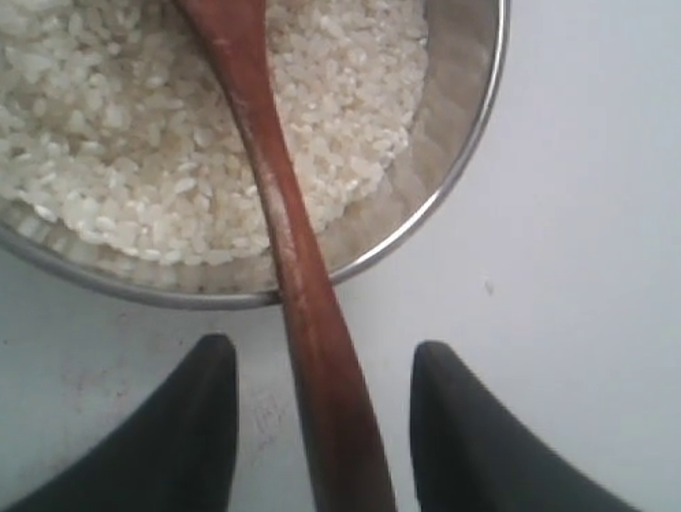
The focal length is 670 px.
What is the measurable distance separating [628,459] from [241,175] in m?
0.23

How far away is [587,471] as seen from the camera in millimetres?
278

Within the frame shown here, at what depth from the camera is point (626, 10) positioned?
286mm

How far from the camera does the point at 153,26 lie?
137mm

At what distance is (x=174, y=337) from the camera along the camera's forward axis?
0.18 meters

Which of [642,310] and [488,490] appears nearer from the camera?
[488,490]

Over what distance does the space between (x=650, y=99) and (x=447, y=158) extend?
18.1 centimetres

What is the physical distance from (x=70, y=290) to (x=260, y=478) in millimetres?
77

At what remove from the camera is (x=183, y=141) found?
0.14 m

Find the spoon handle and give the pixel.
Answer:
(308, 342)

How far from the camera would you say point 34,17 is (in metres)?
0.12

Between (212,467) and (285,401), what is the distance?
104mm

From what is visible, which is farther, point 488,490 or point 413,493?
point 413,493

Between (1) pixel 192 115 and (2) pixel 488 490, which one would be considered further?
(1) pixel 192 115

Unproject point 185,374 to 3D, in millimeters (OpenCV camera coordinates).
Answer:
(-23, 18, 102)

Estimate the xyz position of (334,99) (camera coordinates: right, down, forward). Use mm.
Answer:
(-1, -37, 156)

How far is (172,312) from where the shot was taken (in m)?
0.18

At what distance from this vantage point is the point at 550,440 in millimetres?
265
